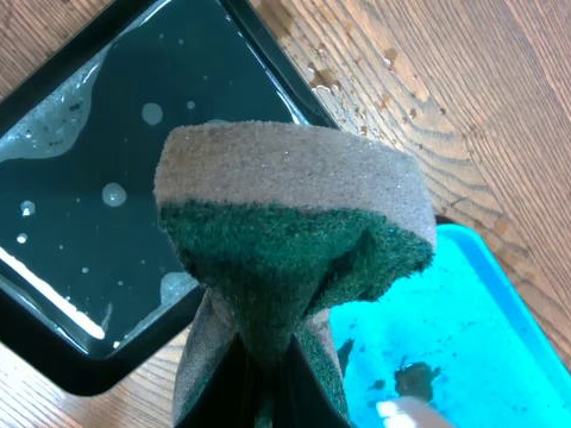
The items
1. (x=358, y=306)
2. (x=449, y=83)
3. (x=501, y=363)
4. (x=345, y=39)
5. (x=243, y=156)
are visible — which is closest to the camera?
(x=243, y=156)

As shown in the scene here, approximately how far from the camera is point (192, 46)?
26.0cm

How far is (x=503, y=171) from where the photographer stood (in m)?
0.34

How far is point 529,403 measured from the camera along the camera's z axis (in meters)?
0.42

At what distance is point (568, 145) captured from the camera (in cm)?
35.2

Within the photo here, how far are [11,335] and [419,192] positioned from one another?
293mm

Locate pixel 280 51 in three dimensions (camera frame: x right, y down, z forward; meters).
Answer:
(-0.004, -0.101, 0.241)

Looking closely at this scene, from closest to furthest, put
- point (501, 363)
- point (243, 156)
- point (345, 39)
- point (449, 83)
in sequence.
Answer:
point (243, 156) < point (345, 39) < point (449, 83) < point (501, 363)

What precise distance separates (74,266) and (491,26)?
0.37 meters

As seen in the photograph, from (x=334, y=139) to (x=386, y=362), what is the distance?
1.116 ft

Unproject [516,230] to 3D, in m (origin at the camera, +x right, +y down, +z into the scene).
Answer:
(0.211, 0.015, 0.364)

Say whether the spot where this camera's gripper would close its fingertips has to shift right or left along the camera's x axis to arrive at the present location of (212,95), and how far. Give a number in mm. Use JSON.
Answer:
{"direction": "left", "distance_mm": 45}

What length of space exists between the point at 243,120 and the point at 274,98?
0.03 metres

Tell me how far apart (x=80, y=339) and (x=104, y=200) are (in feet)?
0.38

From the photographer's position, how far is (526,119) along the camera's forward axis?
0.34m

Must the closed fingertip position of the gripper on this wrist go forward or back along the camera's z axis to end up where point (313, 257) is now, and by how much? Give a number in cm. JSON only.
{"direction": "back", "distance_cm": 2.1}

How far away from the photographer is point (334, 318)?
34.1 centimetres

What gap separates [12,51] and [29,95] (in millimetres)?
37

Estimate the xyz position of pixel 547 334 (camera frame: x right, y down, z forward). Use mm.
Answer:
(266, 123, 405)

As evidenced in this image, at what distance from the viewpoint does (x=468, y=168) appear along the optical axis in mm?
336

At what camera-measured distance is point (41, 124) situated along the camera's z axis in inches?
9.85

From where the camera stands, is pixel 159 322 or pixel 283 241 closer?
pixel 283 241

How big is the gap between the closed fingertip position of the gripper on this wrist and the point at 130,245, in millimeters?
221

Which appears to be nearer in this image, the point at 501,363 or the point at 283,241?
the point at 283,241

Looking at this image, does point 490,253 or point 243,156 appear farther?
point 490,253

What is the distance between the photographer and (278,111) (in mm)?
284

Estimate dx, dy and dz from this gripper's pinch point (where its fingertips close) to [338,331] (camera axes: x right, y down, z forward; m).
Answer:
(0.053, 0.070, 0.250)
